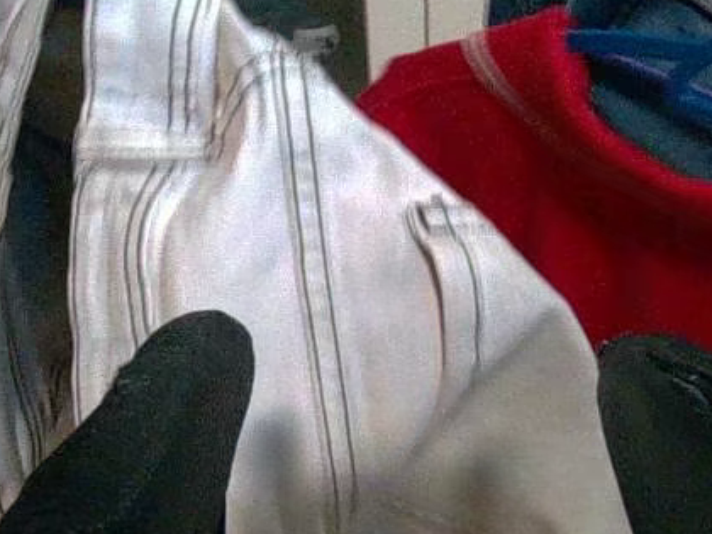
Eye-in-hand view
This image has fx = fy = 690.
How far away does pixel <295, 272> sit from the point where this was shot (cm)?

19.3 centimeters

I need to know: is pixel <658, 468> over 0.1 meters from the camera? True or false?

false

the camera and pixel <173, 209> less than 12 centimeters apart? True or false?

false

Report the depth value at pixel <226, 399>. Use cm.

9.1 centimeters

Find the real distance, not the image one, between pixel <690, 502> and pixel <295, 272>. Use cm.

13.2 centimeters

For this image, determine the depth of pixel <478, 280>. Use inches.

7.4 inches

